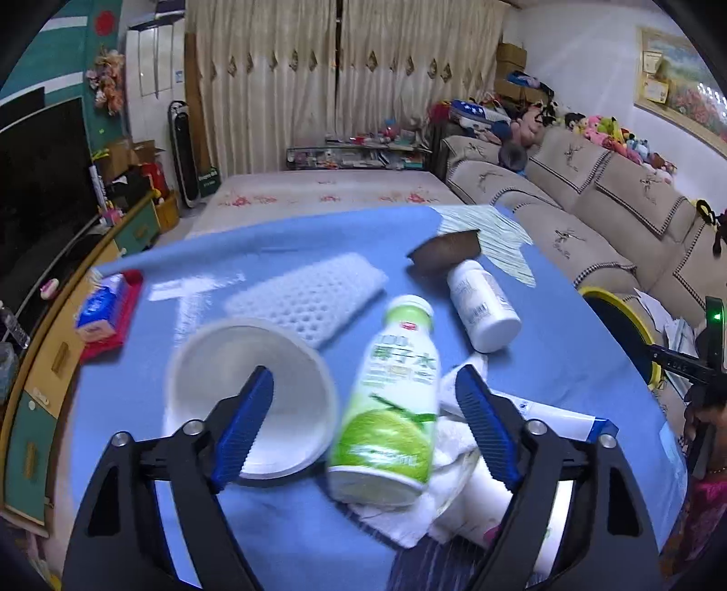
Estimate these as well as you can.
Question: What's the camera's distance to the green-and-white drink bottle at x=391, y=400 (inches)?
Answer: Around 5.3 inches.

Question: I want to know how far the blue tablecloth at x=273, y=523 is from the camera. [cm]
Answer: Around 12.5 centimeters.

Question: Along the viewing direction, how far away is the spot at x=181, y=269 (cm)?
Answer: Around 27.6 centimeters.

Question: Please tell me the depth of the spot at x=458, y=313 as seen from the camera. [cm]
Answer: Around 24.5 centimeters.

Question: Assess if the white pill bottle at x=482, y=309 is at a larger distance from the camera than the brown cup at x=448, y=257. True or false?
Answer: False.

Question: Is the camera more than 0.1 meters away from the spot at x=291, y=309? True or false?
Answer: True.

